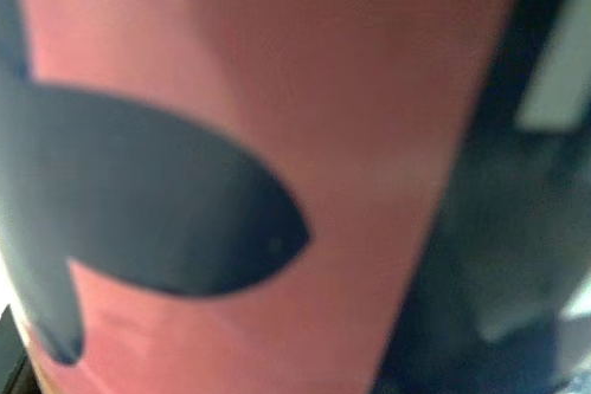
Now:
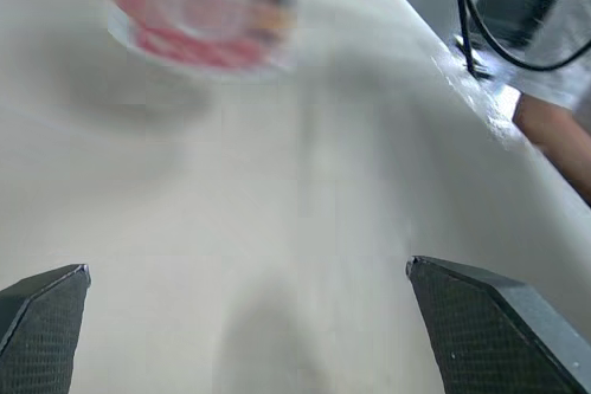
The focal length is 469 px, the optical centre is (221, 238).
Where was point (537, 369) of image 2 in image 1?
on the gripper
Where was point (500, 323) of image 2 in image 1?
on the gripper
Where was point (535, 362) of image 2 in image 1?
on the gripper
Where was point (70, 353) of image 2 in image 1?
on the gripper
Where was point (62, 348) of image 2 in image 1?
on the gripper
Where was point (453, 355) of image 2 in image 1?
on the gripper
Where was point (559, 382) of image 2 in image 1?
on the gripper
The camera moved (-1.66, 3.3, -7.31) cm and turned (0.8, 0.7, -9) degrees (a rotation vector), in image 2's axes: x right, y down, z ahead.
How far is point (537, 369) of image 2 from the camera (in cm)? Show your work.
Match in image 1: it moves with the camera, so can't triangulate
Depth by eye ~ 6.3 cm
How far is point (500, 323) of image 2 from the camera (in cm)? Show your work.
Match in image 1: it moves with the camera, so can't triangulate
Depth by eye ~ 7.1 cm
